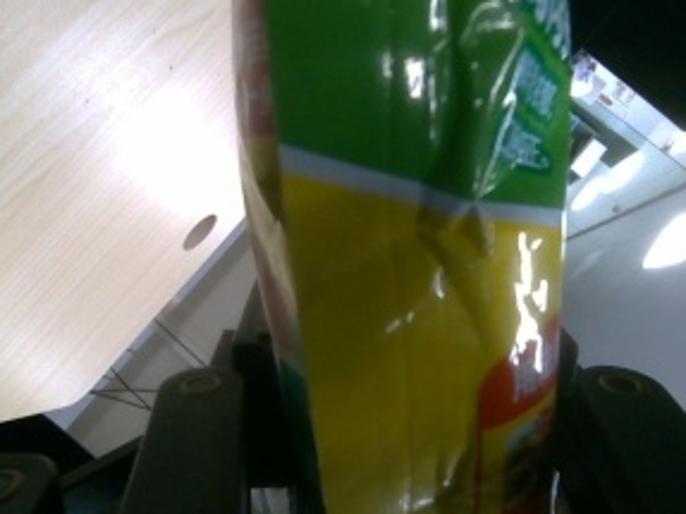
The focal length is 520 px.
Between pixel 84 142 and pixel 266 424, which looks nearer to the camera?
pixel 266 424

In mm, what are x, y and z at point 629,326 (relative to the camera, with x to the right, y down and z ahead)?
(1578, 383, 2877)

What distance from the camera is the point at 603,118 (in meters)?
3.12

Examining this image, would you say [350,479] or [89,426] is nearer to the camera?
[350,479]

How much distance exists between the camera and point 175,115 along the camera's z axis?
1.272ft

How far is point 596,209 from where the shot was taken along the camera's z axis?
10.983ft

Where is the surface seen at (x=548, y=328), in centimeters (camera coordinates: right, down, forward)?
(2.6, 0.9, 6.6)

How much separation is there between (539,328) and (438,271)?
0.02m

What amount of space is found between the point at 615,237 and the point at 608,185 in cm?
33.0

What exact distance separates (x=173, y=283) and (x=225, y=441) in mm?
622

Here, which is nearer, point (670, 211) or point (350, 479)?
point (350, 479)

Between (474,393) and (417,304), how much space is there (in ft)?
0.05

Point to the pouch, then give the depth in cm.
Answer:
[409, 276], 6.0 cm

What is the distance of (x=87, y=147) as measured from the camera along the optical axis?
1.092ft

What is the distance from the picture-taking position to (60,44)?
25.7 centimetres

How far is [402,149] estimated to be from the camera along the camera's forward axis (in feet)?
0.19

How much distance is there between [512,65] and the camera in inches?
2.27

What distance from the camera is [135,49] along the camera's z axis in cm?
30.2
